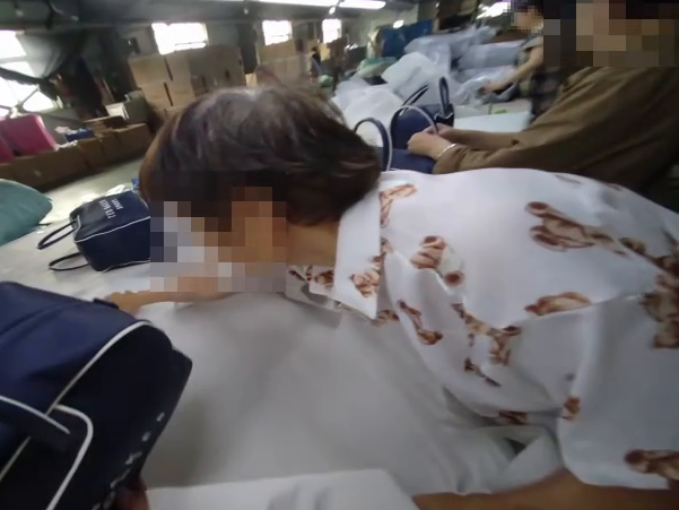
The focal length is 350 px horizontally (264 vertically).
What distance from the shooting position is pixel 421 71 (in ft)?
8.523

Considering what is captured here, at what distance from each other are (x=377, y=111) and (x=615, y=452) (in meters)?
1.851

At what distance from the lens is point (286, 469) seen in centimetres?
48.4

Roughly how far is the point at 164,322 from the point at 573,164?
89.5 centimetres

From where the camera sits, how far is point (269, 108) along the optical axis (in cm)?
30.8

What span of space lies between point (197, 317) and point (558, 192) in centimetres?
69.7

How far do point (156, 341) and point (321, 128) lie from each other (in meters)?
0.298

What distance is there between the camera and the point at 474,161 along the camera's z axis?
877 millimetres

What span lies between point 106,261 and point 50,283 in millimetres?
285

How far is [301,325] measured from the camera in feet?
2.466

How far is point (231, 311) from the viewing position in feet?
2.578

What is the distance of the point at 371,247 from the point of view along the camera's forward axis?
36.0 cm

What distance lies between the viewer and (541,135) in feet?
2.645

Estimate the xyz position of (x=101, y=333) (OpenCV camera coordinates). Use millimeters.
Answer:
(-193, 87, 246)

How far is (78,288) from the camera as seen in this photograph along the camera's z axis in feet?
3.129

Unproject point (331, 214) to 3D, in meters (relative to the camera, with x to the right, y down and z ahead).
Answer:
(-0.010, -0.049, 0.350)

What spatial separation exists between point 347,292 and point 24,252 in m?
1.346

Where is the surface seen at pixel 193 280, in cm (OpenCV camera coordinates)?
(-31.5, 7.3, 73.2)
